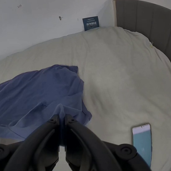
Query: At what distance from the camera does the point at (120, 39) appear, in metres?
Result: 0.541 metres
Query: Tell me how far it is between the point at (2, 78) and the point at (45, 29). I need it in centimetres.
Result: 64.7 centimetres
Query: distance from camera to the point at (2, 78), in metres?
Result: 0.445 metres
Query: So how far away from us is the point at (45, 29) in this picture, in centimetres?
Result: 71.8 centimetres
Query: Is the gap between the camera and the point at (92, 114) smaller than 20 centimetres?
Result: nope
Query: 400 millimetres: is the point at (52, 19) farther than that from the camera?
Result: yep
